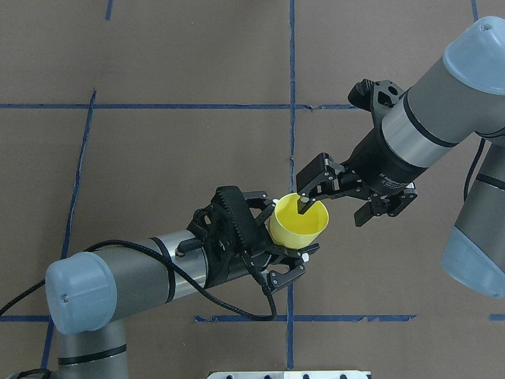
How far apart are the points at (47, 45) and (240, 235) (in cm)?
73.6
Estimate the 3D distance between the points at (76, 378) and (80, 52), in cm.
67.6
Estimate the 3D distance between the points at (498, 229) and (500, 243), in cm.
1.4
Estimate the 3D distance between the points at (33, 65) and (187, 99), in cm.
33.9
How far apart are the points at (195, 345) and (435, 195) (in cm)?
49.6
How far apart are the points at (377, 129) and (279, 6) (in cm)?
59.2
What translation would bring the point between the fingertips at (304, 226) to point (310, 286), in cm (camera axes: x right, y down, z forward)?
1.2, 12.3, 12.6
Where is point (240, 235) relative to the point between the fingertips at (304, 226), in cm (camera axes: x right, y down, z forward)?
-6.9, -1.6, -17.2
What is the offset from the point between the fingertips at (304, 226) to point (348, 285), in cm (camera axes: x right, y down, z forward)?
7.7, 12.2, 12.9
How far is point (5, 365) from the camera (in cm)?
72.5
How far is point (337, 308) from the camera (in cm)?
76.1
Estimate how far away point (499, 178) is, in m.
0.444
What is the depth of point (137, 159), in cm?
85.5
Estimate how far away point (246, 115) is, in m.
0.890
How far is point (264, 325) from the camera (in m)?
0.754
